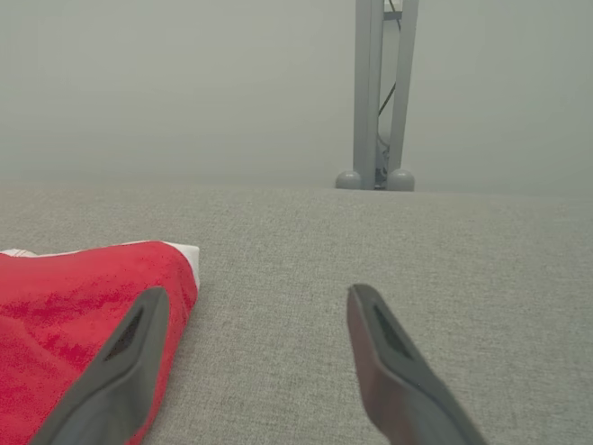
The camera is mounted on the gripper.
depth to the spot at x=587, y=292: 27.5 centimeters.
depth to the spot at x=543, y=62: 58.3 centimeters.
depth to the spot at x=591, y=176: 65.1 centimeters.
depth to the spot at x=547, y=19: 55.7 centimeters.
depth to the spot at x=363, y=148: 68.8 centimeters.
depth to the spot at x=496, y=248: 31.7 centimeters.
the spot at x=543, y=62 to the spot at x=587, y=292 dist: 40.8 centimeters.
